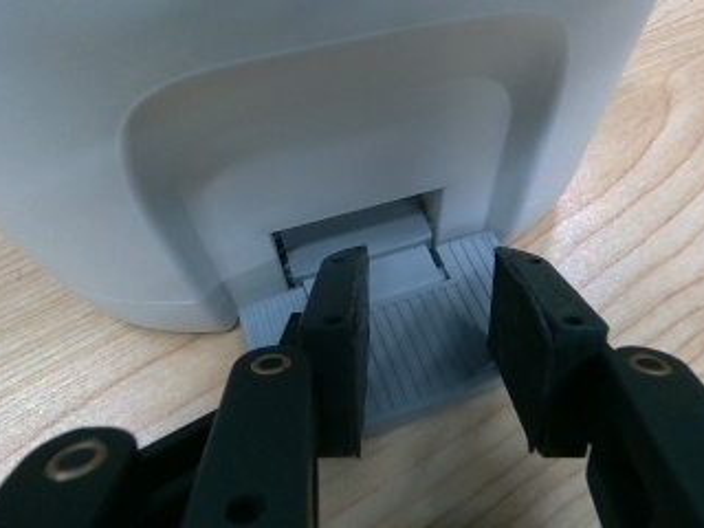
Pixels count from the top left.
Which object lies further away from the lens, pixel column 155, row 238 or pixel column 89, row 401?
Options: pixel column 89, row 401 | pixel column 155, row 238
pixel column 89, row 401

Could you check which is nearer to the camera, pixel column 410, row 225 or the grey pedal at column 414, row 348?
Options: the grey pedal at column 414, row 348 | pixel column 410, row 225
the grey pedal at column 414, row 348

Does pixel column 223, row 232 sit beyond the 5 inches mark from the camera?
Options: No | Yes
No

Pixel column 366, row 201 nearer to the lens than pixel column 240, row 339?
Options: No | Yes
Yes

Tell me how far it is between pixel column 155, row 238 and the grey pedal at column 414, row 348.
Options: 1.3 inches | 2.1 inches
2.1 inches

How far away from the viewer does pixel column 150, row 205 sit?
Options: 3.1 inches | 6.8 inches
3.1 inches

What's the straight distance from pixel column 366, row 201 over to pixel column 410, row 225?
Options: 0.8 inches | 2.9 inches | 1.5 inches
0.8 inches

